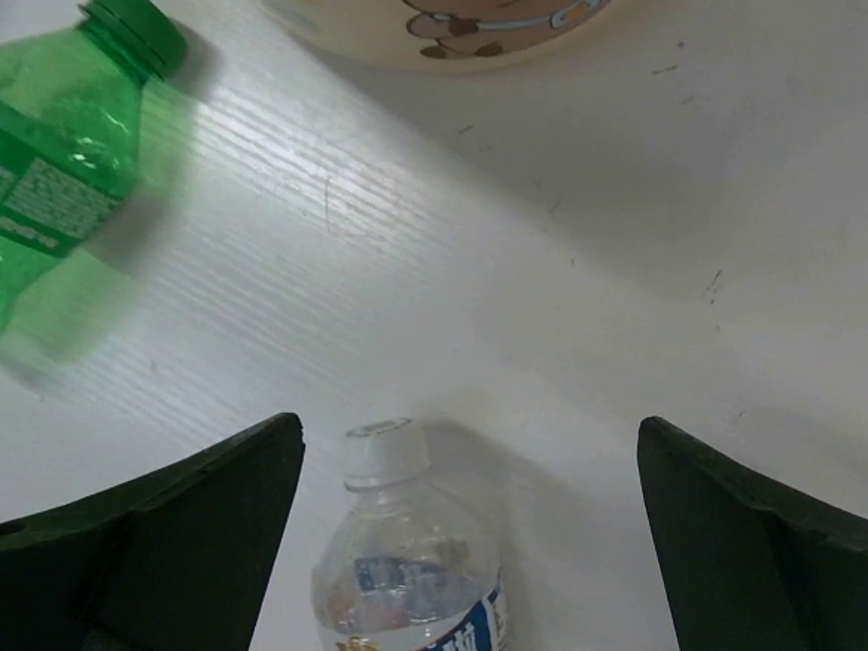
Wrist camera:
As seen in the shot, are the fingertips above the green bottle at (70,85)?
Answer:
no
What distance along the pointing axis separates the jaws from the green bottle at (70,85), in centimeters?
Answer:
11.5 centimeters
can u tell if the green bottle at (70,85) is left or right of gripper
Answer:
left
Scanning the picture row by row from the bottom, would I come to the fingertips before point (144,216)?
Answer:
yes
